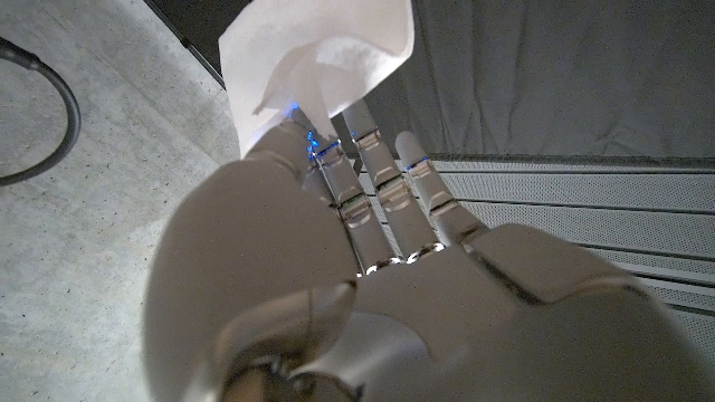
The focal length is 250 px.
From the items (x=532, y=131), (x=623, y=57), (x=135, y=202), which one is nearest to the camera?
(x=623, y=57)

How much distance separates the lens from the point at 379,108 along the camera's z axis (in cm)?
76.6

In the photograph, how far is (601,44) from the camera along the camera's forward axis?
0.453 m

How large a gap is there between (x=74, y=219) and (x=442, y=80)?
41.76 inches

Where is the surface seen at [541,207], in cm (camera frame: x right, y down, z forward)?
(99.7, -0.2, 131.0)

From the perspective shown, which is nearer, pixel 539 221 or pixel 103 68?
pixel 103 68

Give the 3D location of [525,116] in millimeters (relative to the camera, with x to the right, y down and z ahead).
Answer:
(430, -207, 616)

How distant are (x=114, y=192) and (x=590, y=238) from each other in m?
1.928

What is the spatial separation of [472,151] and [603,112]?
0.289m

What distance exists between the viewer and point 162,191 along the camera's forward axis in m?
0.849

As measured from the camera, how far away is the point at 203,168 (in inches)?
37.33

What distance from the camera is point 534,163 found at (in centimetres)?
71.3

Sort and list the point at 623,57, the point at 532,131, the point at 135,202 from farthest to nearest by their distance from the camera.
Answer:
the point at 135,202
the point at 532,131
the point at 623,57

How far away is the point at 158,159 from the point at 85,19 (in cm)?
36.4

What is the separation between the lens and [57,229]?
0.679 meters

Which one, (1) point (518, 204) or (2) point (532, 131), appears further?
(1) point (518, 204)

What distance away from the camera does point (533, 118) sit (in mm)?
611

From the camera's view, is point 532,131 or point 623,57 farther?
point 532,131

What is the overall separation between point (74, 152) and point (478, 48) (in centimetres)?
106.5

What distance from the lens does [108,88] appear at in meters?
0.728

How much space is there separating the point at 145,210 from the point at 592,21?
3.949 ft

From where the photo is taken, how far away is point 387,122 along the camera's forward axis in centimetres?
79.5

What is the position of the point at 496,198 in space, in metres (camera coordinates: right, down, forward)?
(0.825, -0.049, 1.419)
